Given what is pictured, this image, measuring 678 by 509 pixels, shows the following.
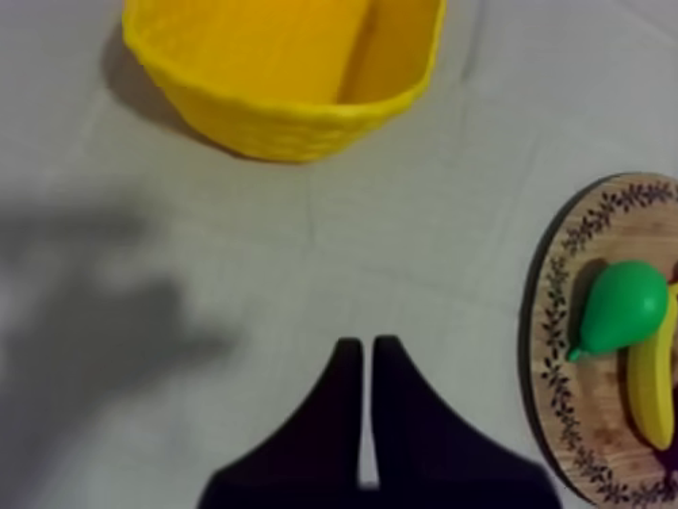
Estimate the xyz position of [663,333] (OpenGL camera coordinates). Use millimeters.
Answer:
(274, -67, -377)

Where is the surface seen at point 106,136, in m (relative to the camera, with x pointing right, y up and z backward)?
(-0.184, 0.093, -0.377)

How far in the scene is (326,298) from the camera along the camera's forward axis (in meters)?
0.38

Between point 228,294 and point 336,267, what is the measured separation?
82mm

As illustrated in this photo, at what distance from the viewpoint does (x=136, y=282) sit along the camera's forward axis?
359 millimetres

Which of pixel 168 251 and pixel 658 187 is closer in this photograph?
pixel 168 251

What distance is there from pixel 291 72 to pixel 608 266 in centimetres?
31.9

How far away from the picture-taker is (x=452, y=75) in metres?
0.44

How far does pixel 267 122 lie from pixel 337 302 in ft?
0.48

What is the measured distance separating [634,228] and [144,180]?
42.6 centimetres

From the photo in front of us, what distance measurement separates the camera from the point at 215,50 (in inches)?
15.78

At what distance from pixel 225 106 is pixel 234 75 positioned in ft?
0.43

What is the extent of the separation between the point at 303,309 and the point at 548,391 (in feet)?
0.67

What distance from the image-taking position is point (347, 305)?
1.254 ft

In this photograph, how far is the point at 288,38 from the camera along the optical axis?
0.42 metres

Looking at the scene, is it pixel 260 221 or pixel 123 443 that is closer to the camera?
pixel 123 443

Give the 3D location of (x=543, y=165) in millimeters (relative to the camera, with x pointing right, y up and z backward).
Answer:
(181, 79, -436)

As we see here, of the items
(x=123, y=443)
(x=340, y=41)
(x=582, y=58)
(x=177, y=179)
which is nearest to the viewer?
(x=123, y=443)

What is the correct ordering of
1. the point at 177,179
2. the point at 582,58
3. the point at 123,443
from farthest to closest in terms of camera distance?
1. the point at 582,58
2. the point at 177,179
3. the point at 123,443

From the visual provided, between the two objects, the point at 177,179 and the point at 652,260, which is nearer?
the point at 177,179

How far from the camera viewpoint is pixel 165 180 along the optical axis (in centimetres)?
37.9

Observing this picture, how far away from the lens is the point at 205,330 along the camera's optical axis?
1.184ft

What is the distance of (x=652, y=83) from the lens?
485 millimetres
